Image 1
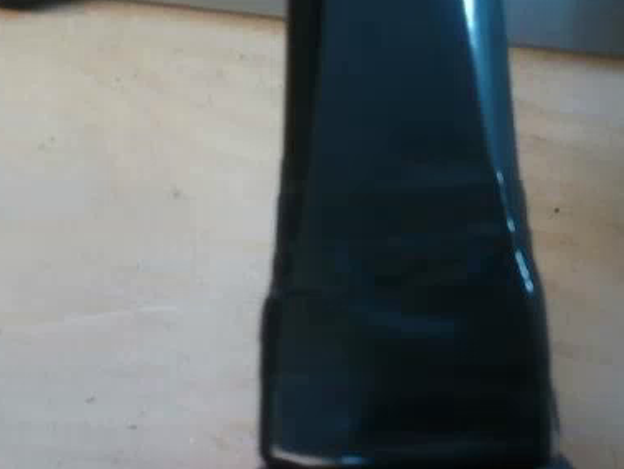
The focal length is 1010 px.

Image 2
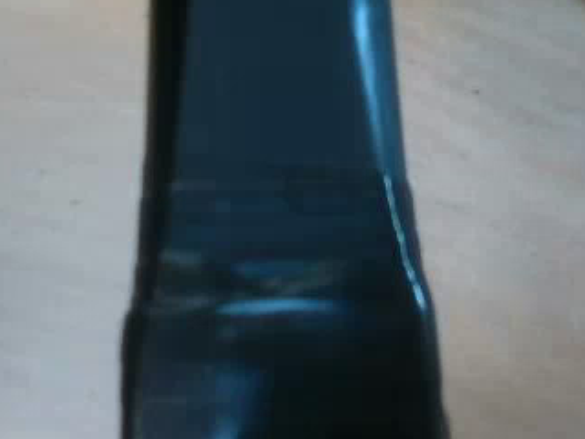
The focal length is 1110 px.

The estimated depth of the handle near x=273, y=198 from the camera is 9.0 centimetres.
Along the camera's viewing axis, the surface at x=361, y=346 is 8.7 centimetres out.
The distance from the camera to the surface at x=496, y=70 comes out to 32.4 centimetres.
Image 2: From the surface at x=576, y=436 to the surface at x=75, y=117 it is 16.2 centimetres.
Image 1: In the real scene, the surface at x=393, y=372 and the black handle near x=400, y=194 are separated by 1.6 centimetres, point to point.
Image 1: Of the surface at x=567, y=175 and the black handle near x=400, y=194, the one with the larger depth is the surface at x=567, y=175.
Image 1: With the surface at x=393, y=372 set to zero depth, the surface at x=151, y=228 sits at 17.3 centimetres.
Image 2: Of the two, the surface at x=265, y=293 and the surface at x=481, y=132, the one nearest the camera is the surface at x=265, y=293.
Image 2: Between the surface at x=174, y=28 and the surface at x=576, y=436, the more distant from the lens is the surface at x=576, y=436.
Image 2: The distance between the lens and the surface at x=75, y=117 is 31.4 centimetres.
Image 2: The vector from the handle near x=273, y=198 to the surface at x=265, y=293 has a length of 0.8 centimetres.
